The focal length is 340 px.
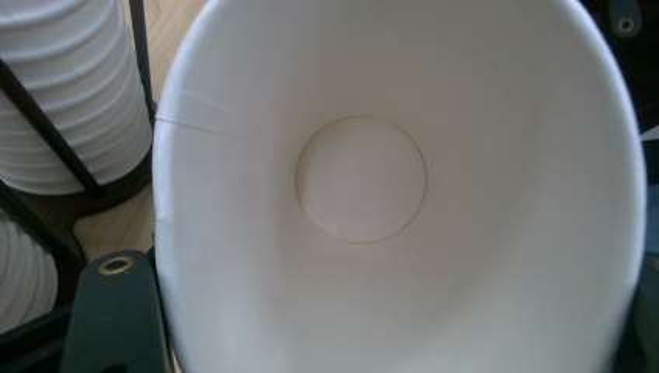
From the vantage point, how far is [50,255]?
0.17m

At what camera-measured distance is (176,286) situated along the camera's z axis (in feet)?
0.21

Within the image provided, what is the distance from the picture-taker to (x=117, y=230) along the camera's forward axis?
20.2cm

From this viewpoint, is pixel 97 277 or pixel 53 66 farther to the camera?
pixel 53 66

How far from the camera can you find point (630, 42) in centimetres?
13.6

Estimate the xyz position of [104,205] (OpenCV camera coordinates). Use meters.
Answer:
(-0.134, 0.011, 0.200)

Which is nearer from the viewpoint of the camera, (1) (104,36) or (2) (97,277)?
(2) (97,277)

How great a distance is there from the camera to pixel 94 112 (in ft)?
0.52

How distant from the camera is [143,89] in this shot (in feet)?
0.66

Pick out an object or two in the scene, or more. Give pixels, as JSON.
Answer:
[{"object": "cup", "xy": [361, 179]}]

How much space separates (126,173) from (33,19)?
0.355 ft

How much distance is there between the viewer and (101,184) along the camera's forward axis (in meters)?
0.20

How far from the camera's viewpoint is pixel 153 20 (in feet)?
0.95

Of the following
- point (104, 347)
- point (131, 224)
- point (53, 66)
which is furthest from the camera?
point (131, 224)

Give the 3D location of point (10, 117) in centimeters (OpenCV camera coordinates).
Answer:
(-12.9, -2.8, 13.5)

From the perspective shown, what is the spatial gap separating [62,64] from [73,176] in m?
0.07

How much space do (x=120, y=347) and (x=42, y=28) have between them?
0.409 ft

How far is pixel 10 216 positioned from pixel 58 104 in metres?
0.05
